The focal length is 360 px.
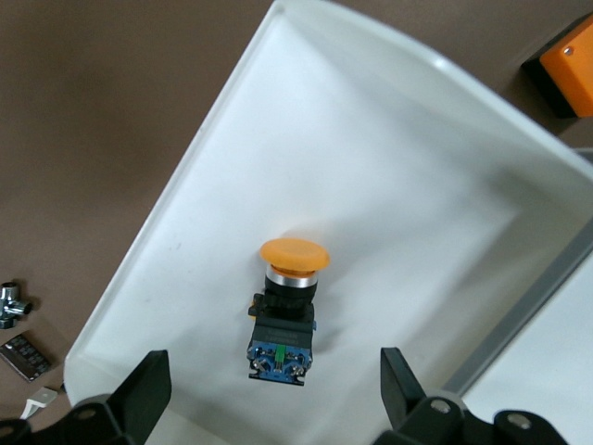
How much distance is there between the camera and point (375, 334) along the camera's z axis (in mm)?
228

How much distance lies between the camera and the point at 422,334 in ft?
0.742

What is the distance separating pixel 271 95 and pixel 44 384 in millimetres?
537

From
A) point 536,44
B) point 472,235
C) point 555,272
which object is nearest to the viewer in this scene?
point 555,272

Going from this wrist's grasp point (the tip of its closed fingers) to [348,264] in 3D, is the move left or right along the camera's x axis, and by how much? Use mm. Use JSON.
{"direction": "right", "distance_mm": 41}

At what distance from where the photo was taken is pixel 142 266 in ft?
0.723

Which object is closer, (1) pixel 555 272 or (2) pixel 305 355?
(1) pixel 555 272

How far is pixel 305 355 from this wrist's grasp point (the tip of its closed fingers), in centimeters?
3.8

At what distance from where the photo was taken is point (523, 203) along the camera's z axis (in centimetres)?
20.4

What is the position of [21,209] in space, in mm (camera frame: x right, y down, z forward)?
(-348, -19, 446)

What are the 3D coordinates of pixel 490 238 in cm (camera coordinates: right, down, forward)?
(11.3, 0.9, 21.1)

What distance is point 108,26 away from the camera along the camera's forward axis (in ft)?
1.290

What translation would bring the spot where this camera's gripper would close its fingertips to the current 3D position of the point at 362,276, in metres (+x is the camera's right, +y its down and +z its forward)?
(0.050, -0.027, 0.056)

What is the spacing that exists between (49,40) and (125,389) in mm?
444

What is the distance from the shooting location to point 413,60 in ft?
0.521

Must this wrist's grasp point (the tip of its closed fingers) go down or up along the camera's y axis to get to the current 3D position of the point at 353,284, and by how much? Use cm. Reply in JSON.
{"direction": "up", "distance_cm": 2.3}

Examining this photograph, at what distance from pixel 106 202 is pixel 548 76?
511 millimetres

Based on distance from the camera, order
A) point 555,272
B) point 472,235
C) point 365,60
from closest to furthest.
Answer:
point 555,272
point 365,60
point 472,235

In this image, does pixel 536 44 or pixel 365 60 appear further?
pixel 536 44

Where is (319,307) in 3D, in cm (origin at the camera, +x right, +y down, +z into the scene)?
(1.3, 5.2, 22.5)

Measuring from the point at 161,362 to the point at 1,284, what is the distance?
1.544 feet

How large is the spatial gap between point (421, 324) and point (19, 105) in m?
0.490

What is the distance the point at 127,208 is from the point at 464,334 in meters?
0.393

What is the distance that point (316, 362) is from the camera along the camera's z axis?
0.768 ft

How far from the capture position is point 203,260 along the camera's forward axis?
0.220 m

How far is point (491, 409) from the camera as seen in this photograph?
19.9 cm

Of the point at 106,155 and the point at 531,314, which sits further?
the point at 106,155
